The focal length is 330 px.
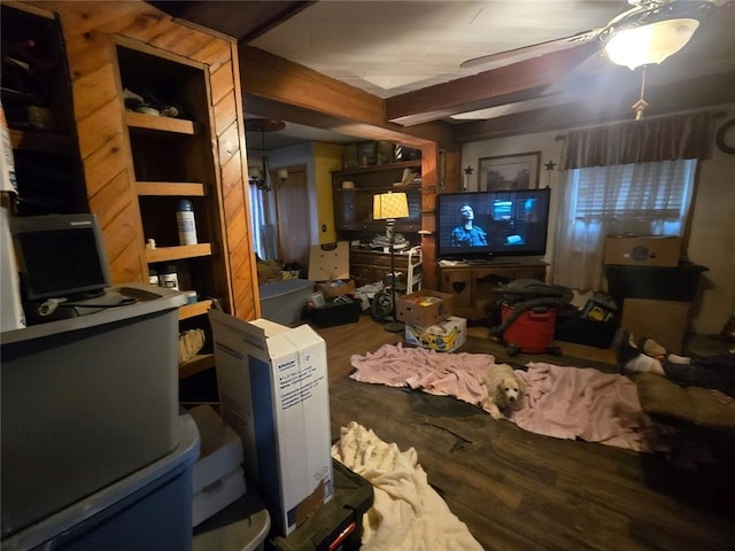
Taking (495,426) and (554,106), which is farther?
(554,106)

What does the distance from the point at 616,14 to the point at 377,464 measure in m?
2.22

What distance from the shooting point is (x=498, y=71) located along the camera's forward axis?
2.00m

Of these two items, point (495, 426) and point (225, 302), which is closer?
point (225, 302)

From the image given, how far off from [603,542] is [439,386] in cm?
112

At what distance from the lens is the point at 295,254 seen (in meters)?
4.98

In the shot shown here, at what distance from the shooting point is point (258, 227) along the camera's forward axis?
17.7 feet

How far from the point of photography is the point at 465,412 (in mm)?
2006

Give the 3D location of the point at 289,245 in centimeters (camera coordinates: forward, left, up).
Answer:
(504, 119, 47)

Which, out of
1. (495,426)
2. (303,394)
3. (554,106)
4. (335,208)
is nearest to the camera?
(303,394)

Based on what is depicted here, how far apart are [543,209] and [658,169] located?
91 centimetres

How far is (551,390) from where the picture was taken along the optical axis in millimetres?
2139

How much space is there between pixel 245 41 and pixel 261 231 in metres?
4.26

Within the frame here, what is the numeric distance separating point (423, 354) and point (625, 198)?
2.33m

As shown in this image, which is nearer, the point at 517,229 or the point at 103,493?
the point at 103,493

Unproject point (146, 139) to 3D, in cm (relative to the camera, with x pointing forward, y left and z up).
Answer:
(123, 83, 51)

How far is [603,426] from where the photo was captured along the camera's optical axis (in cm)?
180

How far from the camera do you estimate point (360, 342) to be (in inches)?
120

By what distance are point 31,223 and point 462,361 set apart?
8.21ft

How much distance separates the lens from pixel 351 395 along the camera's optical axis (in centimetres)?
221

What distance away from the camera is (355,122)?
2.29 metres

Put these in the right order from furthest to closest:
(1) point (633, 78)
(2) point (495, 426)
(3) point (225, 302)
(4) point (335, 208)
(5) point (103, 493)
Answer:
(4) point (335, 208), (1) point (633, 78), (2) point (495, 426), (3) point (225, 302), (5) point (103, 493)

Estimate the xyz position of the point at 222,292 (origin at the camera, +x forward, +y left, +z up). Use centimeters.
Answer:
(129, 57, -7)
